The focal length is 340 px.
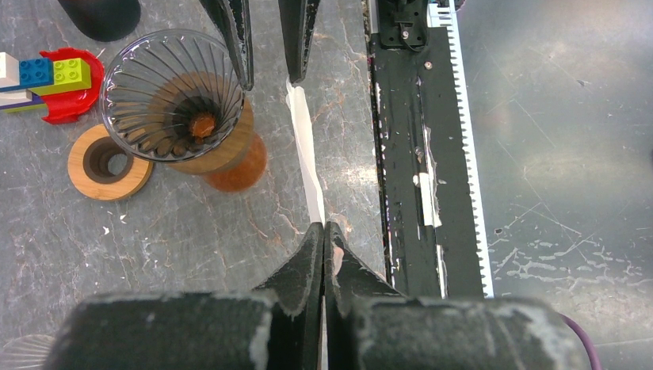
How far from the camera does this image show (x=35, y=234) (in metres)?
0.43

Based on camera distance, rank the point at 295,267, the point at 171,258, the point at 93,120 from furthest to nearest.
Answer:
the point at 93,120 > the point at 171,258 > the point at 295,267

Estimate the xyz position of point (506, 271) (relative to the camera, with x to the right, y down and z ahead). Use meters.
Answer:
(0.230, 0.110, 0.433)

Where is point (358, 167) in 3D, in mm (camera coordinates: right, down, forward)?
(43, -23, 456)

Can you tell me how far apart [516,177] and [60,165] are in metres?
0.60

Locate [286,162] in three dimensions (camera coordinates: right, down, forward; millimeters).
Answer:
(-53, -29, 455)

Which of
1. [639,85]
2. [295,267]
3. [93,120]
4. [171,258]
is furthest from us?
[639,85]

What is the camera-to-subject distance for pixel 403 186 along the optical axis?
0.45 metres

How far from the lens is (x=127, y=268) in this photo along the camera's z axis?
423 mm

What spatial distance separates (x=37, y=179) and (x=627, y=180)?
78.4 cm

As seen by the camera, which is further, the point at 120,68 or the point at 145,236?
the point at 145,236

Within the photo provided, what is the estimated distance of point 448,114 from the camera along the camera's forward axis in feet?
1.54

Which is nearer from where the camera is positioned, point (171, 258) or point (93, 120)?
point (171, 258)

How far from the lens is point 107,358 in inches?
1.19

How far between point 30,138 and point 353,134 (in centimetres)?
42.7

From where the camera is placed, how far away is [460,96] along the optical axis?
1.568 ft

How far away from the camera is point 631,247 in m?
0.44

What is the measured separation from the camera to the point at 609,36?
0.50 m

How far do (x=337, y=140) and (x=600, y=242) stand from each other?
372 millimetres

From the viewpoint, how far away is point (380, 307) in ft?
0.11

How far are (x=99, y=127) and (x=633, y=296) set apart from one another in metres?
0.71

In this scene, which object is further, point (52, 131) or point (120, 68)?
point (52, 131)

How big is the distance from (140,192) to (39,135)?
0.523 feet
